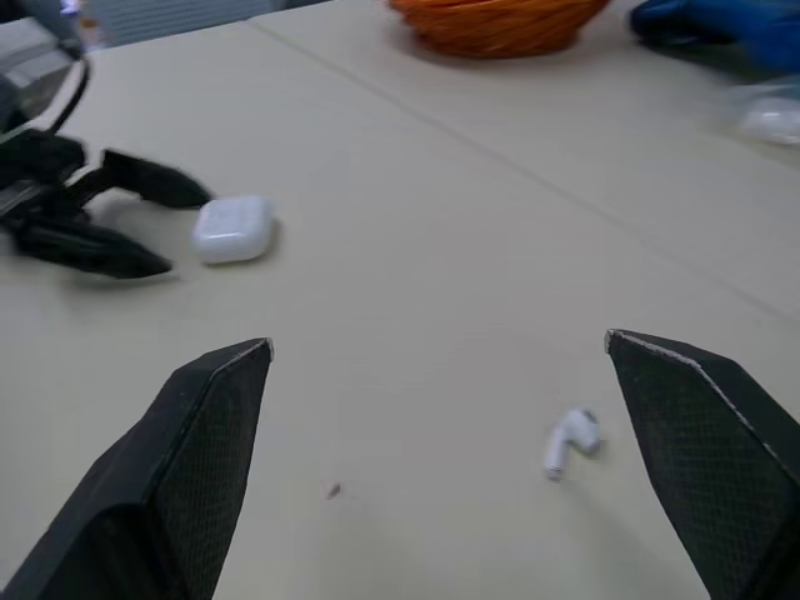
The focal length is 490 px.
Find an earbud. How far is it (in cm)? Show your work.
Pixel: (573, 438)
Endpoints: (543, 460), (596, 420)
Size in the image = sqrt((596 - 543)**2 + (460 - 420)**2) = 66 px
Actual size ~ 2.5 cm
Distance = focal length * actual size / size in the image = 490 * 2.5 / 66 = 18.6 cm
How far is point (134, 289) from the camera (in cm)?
27.5
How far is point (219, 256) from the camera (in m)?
0.278
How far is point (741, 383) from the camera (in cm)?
7.1
